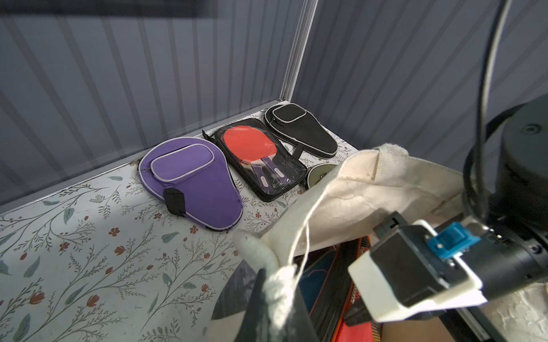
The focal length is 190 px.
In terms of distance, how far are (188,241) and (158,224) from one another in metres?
0.073

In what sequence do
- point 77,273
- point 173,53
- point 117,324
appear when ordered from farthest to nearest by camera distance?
1. point 173,53
2. point 77,273
3. point 117,324

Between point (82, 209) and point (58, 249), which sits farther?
point (82, 209)

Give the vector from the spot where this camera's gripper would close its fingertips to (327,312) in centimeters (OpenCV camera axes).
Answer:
(1.9, -0.4, -2.8)

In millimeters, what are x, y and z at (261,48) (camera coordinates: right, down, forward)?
(-38, -368, 614)

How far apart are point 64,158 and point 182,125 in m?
0.257

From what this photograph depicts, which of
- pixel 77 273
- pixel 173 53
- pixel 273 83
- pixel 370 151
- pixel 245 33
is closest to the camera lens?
pixel 370 151

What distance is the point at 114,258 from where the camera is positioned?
34.1 centimetres

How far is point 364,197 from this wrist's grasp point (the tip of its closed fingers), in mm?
131

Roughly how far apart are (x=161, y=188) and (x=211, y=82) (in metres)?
0.309

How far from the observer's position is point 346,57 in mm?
653

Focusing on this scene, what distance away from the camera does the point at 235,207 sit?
441mm

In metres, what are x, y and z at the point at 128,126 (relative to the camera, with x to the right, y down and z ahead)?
(-0.344, -0.098, 0.455)

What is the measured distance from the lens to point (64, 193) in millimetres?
392

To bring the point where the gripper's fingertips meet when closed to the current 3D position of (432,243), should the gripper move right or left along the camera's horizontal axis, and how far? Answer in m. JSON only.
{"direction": "right", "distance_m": 0.091}

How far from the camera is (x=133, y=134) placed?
1.560 feet

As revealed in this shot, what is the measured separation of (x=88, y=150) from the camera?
1.386 feet

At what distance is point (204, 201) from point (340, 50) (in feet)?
2.080

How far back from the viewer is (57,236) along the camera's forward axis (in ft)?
1.129

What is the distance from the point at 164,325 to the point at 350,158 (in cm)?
36.1

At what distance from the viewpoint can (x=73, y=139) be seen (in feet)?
1.284

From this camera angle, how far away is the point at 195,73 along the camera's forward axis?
49.8 centimetres

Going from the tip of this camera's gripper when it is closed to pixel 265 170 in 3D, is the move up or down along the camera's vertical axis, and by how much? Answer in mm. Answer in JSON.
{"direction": "up", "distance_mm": 51}

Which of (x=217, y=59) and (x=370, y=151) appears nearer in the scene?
(x=370, y=151)

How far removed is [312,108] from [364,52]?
264mm

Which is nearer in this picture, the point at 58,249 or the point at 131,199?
the point at 58,249

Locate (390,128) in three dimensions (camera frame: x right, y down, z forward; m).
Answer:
(0.402, -0.136, 0.661)
